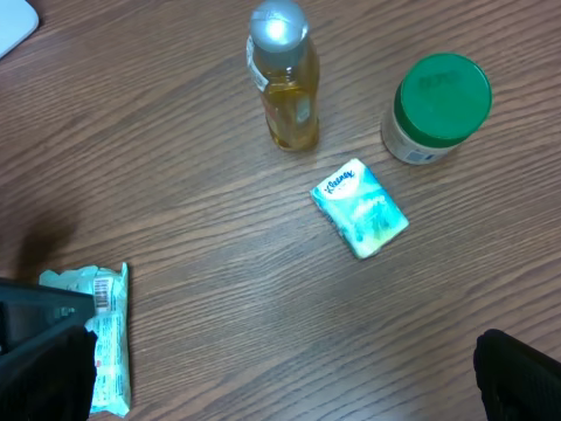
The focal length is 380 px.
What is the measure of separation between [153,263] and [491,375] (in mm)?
319

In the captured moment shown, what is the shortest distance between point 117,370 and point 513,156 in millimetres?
400

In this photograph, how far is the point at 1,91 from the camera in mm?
391

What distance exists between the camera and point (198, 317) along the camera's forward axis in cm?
34.8

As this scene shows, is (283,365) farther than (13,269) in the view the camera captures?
No

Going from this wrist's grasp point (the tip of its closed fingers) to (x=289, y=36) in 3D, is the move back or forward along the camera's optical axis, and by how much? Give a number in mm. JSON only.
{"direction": "forward", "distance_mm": 104}

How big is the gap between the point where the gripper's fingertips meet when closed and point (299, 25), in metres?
0.169

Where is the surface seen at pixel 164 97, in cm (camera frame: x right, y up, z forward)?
(-11.3, 11.0, 37.4)

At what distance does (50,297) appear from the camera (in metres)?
0.276

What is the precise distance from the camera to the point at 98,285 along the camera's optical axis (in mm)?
339

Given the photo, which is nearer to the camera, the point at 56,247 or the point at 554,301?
the point at 554,301

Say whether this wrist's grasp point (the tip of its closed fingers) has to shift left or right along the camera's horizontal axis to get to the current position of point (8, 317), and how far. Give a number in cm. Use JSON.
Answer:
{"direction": "left", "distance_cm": 19.2}

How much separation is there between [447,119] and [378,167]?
0.092 metres

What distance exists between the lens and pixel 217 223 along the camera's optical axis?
1.168 ft

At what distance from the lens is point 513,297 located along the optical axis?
0.325 metres

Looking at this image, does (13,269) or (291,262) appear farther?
(13,269)

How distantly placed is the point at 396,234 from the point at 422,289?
0.199ft

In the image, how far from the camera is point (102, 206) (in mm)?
368

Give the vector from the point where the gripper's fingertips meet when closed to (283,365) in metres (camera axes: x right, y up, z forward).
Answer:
(0.000, -0.103, 0.242)

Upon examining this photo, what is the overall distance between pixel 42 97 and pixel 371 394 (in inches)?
16.64

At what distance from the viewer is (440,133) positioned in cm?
26.4

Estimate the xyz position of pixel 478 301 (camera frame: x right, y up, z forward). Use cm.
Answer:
(17.5, -8.0, 32.7)

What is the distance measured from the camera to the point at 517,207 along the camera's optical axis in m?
0.333

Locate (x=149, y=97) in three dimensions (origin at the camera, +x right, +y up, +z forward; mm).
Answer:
(-128, 111, 376)

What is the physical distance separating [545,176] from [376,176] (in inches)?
6.01
